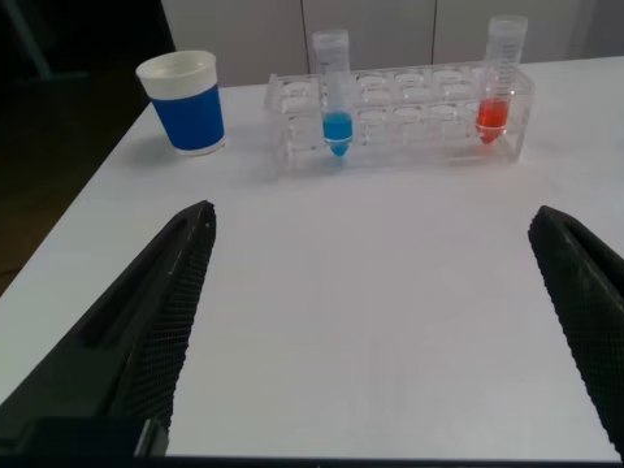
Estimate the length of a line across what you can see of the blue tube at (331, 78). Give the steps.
Physical size: about 11.1 cm
Opposite edges: (330, 30), (335, 156)
Size in pixels = sqrt((335 - 330)^2 + (156 - 30)^2) = 126 px
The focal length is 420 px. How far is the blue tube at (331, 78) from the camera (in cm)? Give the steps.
Depth = focal length * physical size / size in pixels = 420 * 11.1 / 126 = 37.0 cm
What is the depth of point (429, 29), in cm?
127.9
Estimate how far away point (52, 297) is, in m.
0.318
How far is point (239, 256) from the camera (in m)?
0.335
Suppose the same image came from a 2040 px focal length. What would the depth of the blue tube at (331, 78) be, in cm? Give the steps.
Depth = focal length * physical size / size in pixels = 2040 * 11.1 / 126 = 179.7 cm
